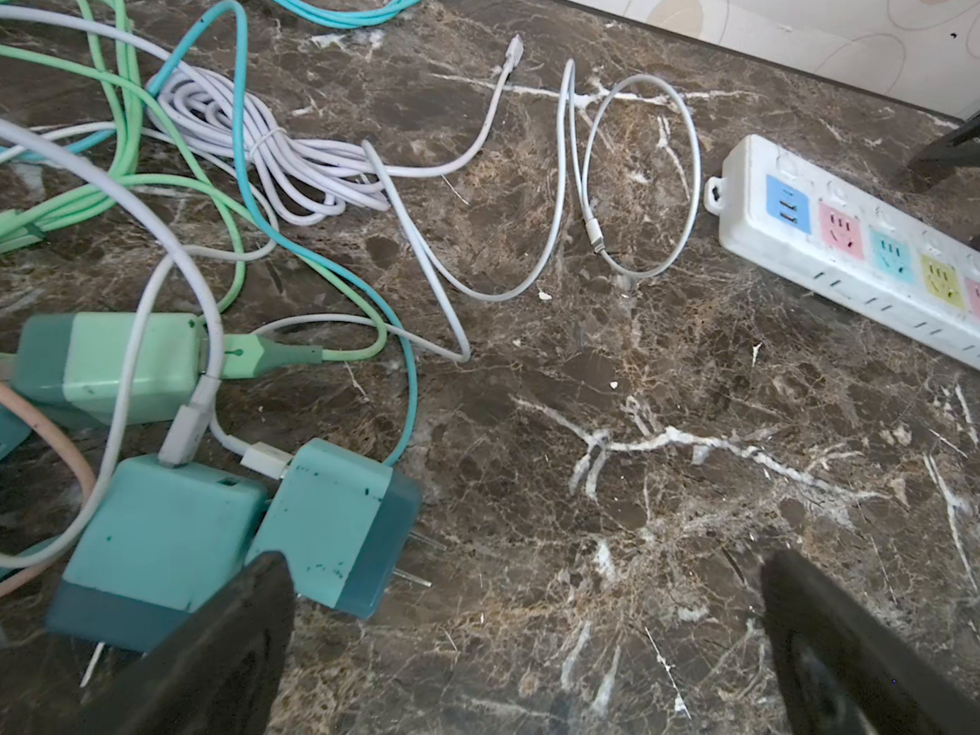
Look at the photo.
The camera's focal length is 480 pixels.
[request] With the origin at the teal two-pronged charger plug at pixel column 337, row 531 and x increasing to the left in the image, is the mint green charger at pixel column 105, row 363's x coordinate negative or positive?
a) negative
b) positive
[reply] b
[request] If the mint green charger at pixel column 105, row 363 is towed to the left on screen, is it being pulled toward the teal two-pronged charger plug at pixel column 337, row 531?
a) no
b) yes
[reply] a
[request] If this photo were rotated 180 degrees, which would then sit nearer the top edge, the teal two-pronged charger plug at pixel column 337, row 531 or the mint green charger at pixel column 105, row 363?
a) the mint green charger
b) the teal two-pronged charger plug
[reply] b
